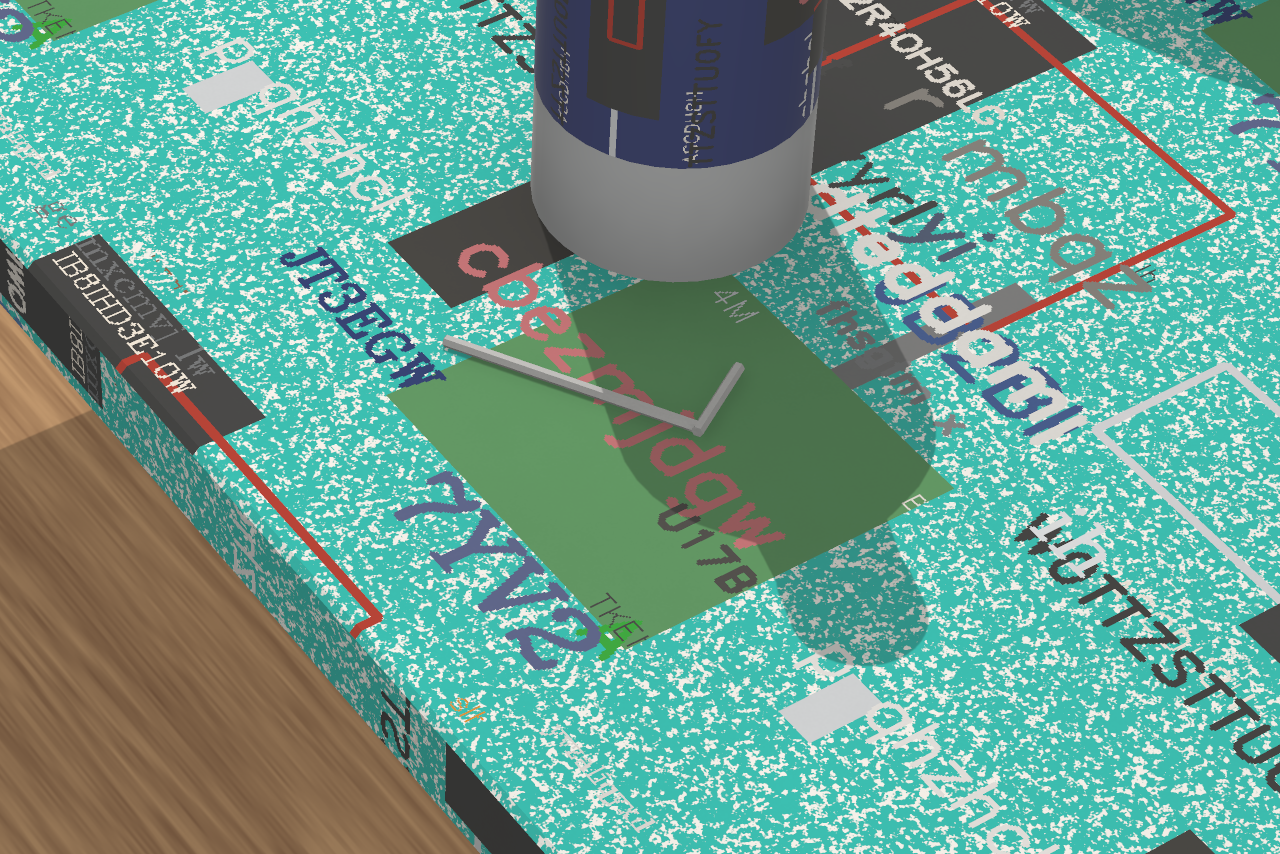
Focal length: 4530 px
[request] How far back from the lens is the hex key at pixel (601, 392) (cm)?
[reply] 116.9 cm.
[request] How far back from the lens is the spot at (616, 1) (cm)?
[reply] 114.4 cm.
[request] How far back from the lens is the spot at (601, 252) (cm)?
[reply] 120.4 cm.
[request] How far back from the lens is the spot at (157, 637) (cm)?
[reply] 202.3 cm.
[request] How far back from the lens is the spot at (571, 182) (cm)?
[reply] 119.6 cm.
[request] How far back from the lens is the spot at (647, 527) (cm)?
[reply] 113.9 cm.
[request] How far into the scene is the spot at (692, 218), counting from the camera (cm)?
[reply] 118.9 cm.
